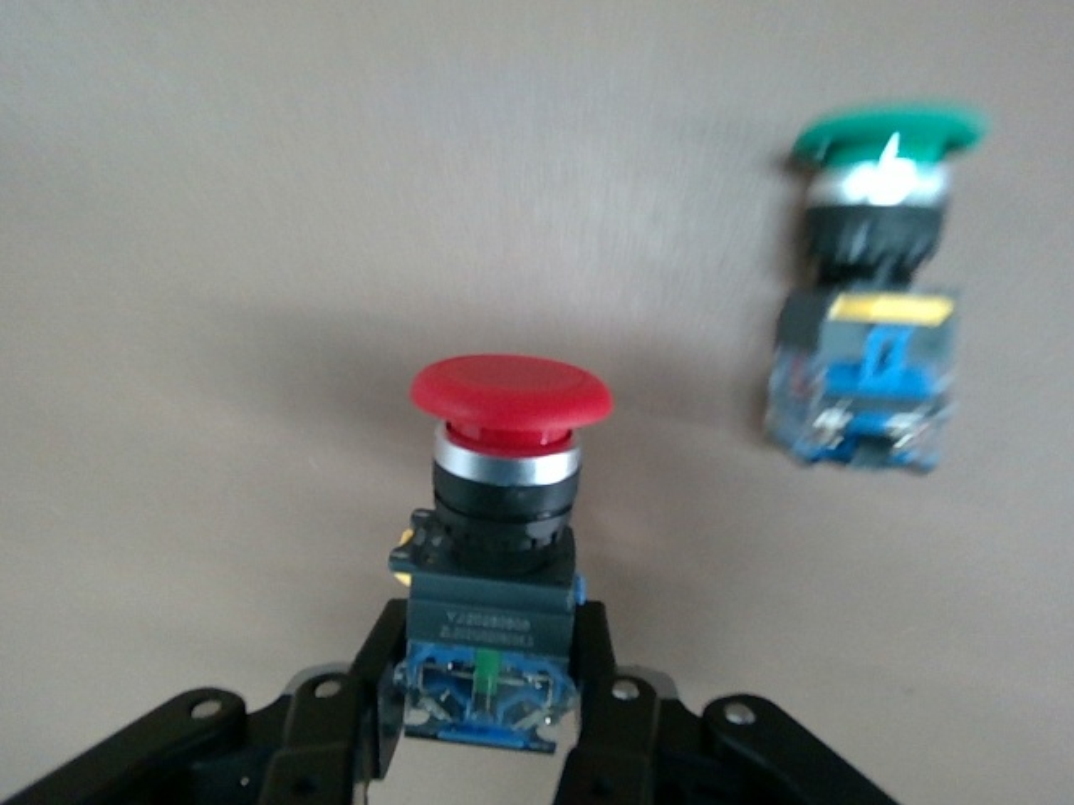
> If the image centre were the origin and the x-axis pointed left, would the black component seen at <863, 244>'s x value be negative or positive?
negative
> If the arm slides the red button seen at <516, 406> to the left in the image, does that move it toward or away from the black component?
away from
